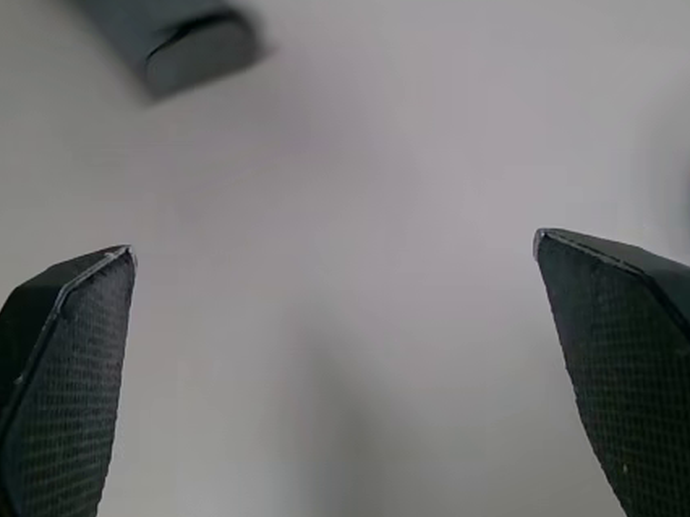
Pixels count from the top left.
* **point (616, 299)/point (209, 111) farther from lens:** point (209, 111)
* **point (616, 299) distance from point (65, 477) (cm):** 7
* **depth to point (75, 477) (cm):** 7
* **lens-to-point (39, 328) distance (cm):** 7
